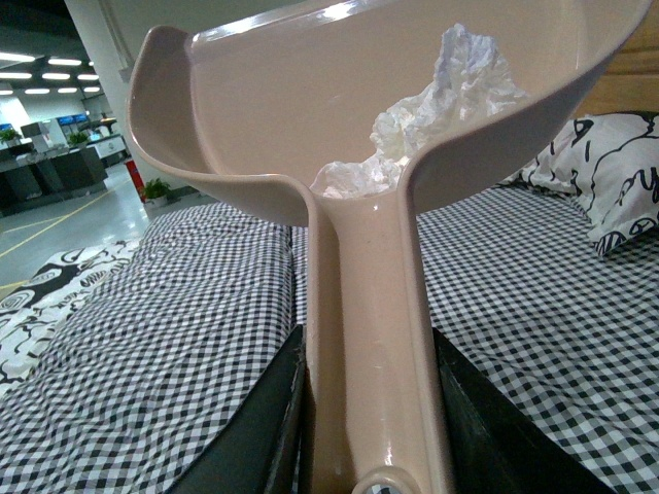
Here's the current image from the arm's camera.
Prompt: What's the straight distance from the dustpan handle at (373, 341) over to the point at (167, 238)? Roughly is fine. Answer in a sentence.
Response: The direct distance between the dustpan handle at (373, 341) and the point at (167, 238) works out to 131cm.

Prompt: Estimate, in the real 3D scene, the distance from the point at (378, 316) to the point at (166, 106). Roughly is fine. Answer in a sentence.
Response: The distance from the point at (378, 316) to the point at (166, 106) is 18cm.

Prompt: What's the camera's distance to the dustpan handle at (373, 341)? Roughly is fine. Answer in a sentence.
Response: Seen from the camera, the dustpan handle at (373, 341) lies at a depth of 10cm.

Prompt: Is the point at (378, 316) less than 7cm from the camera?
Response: nope

